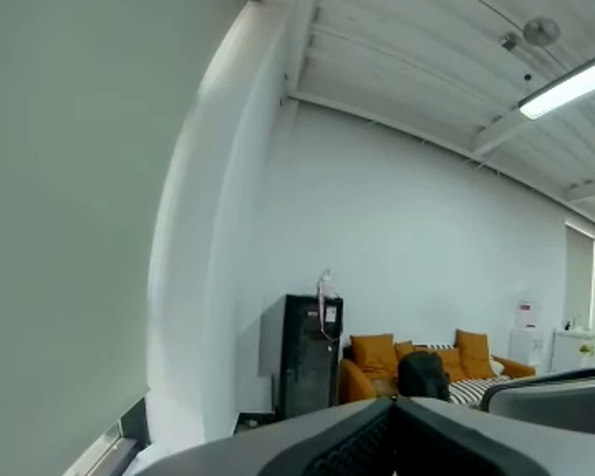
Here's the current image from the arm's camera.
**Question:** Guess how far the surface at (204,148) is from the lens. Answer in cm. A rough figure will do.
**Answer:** About 103 cm.

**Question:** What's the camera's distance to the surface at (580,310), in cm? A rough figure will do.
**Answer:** About 203 cm.

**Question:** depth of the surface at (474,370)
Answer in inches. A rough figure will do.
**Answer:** About 64 in.

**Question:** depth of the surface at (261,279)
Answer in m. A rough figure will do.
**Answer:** About 1.93 m.

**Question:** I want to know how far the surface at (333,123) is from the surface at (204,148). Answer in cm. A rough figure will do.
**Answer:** About 150 cm.

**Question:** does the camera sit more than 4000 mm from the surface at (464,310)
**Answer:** No.

